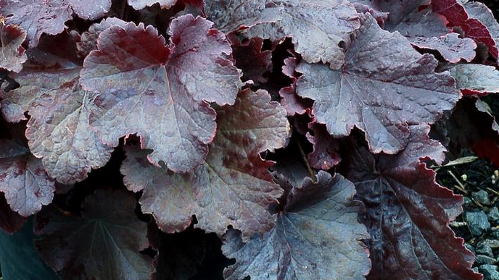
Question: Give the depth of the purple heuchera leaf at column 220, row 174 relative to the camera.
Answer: About 0.680m

